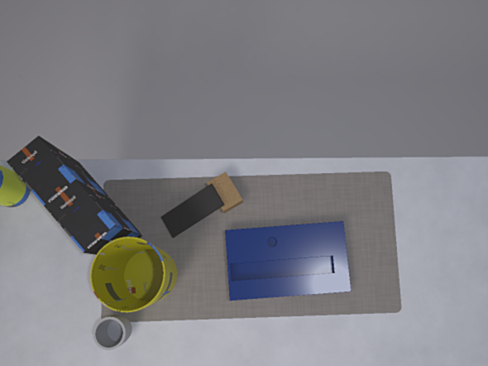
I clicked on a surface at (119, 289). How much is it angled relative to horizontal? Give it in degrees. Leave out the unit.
87
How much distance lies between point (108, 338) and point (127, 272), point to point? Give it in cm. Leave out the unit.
11.9
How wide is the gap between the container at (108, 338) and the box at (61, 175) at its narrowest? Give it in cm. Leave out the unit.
10.2
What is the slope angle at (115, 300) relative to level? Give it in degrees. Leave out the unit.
87
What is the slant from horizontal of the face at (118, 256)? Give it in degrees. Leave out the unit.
87
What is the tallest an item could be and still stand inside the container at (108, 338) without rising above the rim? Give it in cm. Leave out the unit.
4.7
